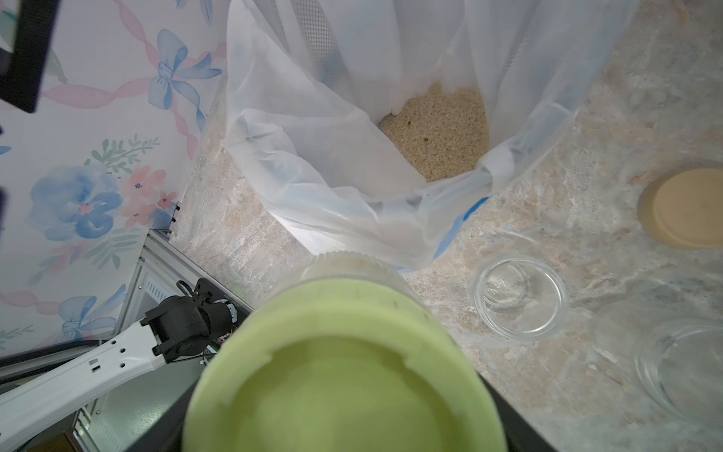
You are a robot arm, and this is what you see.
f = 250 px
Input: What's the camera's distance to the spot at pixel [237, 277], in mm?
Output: around 523 mm
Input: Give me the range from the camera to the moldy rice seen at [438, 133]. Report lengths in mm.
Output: around 364 mm
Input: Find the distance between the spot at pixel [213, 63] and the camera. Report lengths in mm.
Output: around 619 mm
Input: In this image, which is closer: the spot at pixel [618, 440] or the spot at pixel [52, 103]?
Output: the spot at pixel [618, 440]
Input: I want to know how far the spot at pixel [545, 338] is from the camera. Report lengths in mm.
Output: around 332 mm
